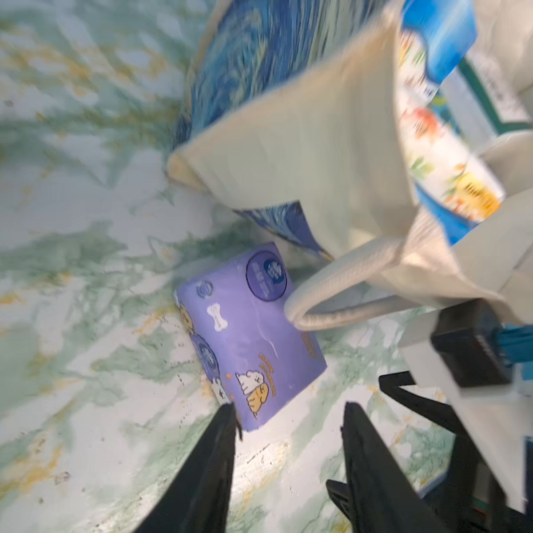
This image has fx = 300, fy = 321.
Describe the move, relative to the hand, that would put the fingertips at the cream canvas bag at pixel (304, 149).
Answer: right: 1.1 cm; up: 6.1 cm; forward: 10.6 cm
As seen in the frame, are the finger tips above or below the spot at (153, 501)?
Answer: above
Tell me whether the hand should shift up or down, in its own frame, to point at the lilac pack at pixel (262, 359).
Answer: down
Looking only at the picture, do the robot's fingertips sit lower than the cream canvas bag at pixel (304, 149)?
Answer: yes
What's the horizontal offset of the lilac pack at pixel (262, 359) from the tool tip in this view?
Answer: left: 1.9 cm
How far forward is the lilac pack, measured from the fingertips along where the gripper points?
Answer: around 13.5 cm
